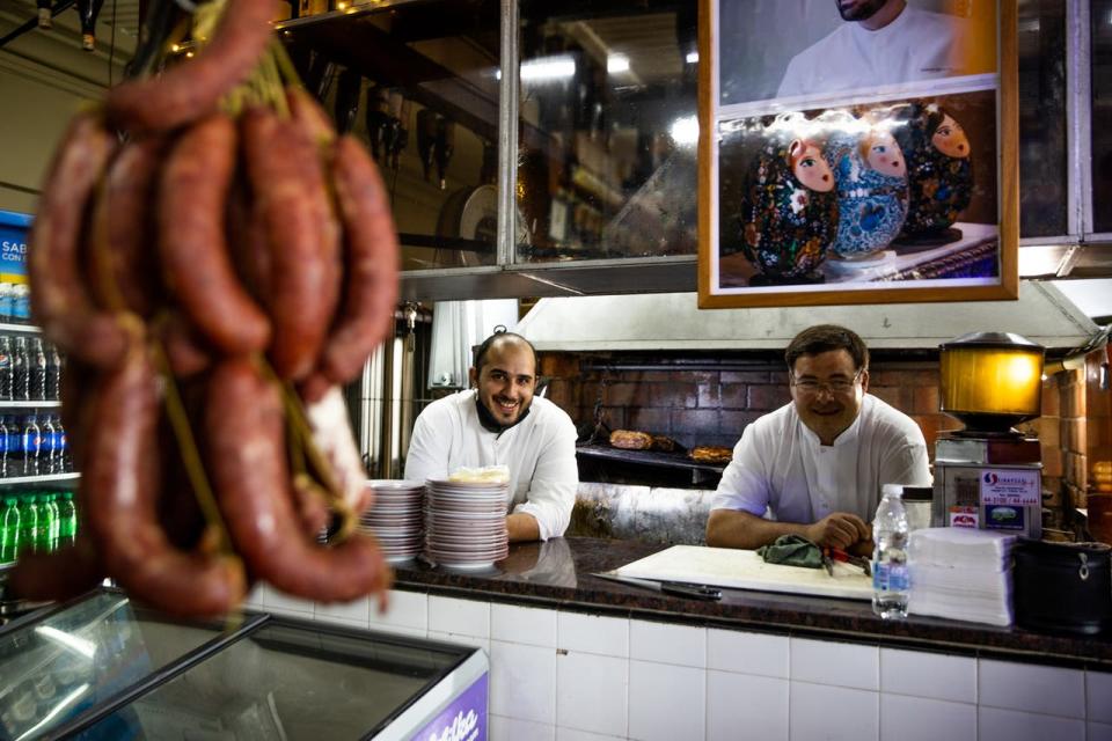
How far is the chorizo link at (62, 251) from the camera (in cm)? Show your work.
Edge pixels: (83, 111), (91, 366)
True size ≈ 20.3 cm
Apparent size = √((91 - 83)² + (366 - 111)²) = 255 px
Focal length ≈ 790 px
Distance = focal length × true size / apparent size = 790 × 20.3 / 255 = 62.9 cm
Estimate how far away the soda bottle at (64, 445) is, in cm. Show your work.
Edge pixels: (58, 417), (69, 472)
True size ≈ 30.2 cm
Apparent size = √((69 - 58)² + (472 - 417)²) = 56 px
Distance = focal length × true size / apparent size = 790 × 30.2 / 56 = 426.0 cm
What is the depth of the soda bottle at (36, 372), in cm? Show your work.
Edge pixels: (38, 338), (38, 400)
True size ≈ 33.2 cm
Apparent size = 400 - 338 = 62 px
Distance = focal length × true size / apparent size = 790 × 33.2 / 62 = 423.0 cm
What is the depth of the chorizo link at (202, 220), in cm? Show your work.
Edge pixels: (204, 120), (242, 355)
True size ≈ 18.4 cm
Apparent size = √((242 - 204)² + (355 - 120)²) = 238 px
Distance = focal length × true size / apparent size = 790 × 18.4 / 238 = 61.1 cm
